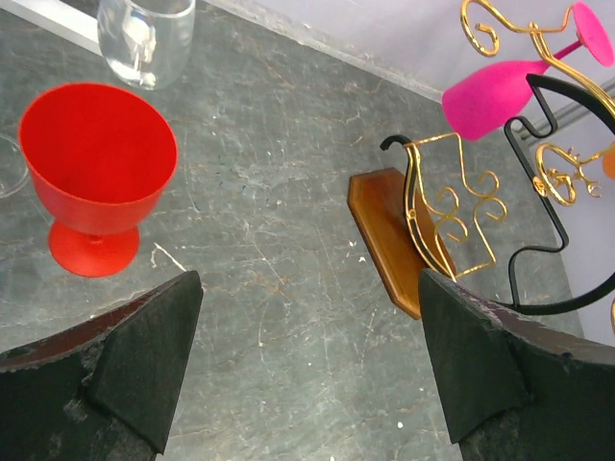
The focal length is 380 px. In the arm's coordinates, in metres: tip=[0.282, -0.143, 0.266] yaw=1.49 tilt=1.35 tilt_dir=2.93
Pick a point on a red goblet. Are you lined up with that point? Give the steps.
Red goblet: pixel (99, 148)
Spot straight below the gripper: (177, 352)
Offset right in the picture ≈ -0.096 m
Offset up in the picture ≈ 0.128 m
Picture right, in the arm's axes = (cos(yaw), sin(yaw)) = (cos(1.49), sin(1.49)) = (0.081, 0.997)
Picture up, in the arm's axes = (-sin(yaw), cos(yaw)) = (-0.997, 0.081)
Move = offset right × picture right + offset up × picture up = -0.096 × (0.081, 0.997) + 0.128 × (-0.997, 0.081) = (-0.135, -0.085) m
New position = tip + move = (0.282, -0.143) + (-0.135, -0.085) = (0.147, -0.228) m
Length of the move = √((-0.135)² + (-0.085)²) = 0.160 m
Lined up (within 0.02 m)? 0.160 ≥ 0.02, so no
